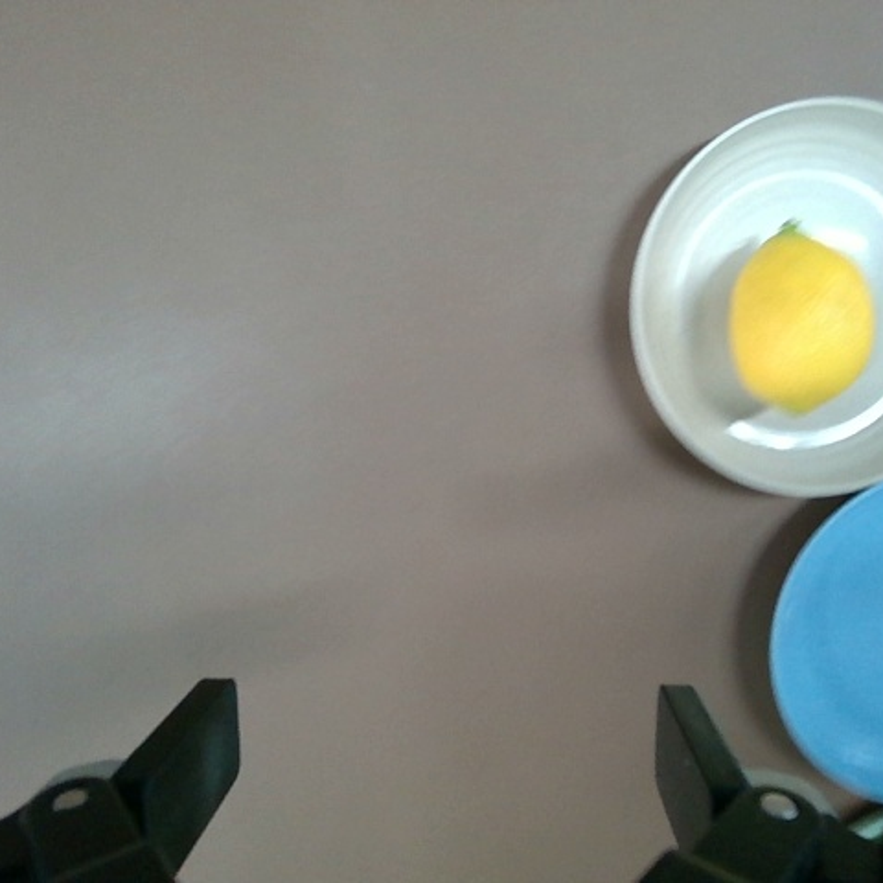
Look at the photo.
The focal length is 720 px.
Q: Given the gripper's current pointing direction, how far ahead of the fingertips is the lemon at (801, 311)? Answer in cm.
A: 16.5
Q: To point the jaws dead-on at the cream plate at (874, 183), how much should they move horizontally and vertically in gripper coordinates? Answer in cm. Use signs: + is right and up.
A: [20.7, 18.2]
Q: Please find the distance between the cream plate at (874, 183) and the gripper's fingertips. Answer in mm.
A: 352
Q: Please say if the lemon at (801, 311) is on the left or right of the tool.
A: right
